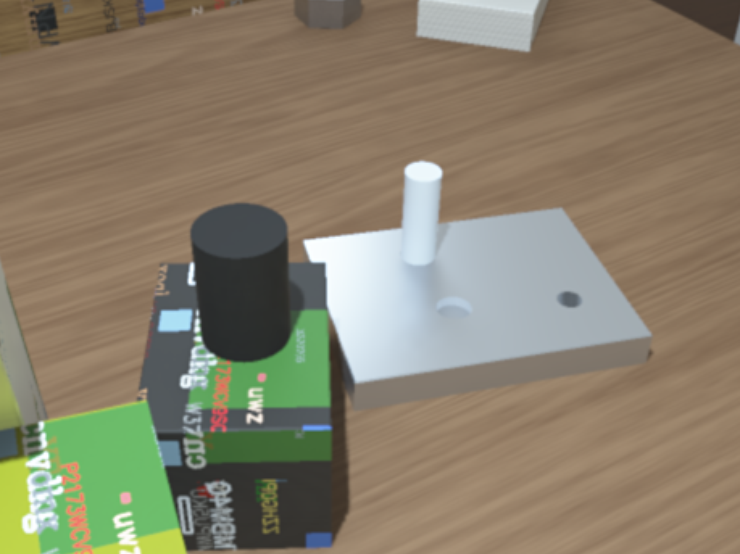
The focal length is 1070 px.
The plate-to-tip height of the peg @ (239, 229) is 0.036 m.
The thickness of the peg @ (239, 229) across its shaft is 0.026 m.
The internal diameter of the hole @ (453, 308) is 0.013 m.
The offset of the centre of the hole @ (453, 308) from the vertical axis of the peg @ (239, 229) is 0.088 m.
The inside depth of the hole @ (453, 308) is 0.004 m.
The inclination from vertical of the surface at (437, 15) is 0°.
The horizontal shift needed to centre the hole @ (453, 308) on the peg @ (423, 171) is 0.033 m.
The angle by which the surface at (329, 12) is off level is 90°.
